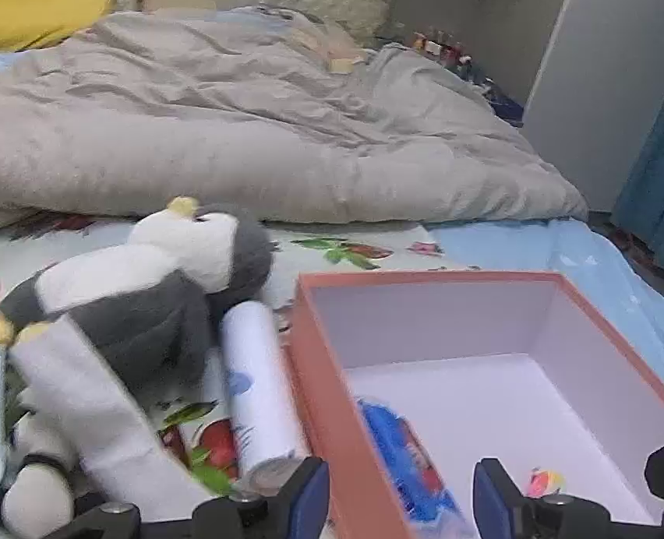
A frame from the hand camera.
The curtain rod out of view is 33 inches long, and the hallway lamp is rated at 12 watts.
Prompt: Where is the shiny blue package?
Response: Inside the open box

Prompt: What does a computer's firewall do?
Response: Filters network traffic

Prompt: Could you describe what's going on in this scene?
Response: A soft toy, a white cylinder and an open box sit on a surface covered in a fruit-and-leaf print, with gripper fingers along the bottom edge. The box has a pinkish-orange outside and a pale inside, with a blue package and a small colourful item in it. Behind them is a rumpled greyish blanket, with a cluttered corner further back.

Prompt: In this picture, how far from the camera is the spot at pixel (x=122, y=340)? Give it in centimeters.
Response: The range from the camera to the spot at pixel (x=122, y=340) is 43.6 centimeters.

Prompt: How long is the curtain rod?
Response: 33 inches

Prompt: Estimate depth: the spot at pixel (x=595, y=153). Give it in centimeters.
Response: In camera coordinates, the spot at pixel (x=595, y=153) has a depth of 216.3 centimeters.

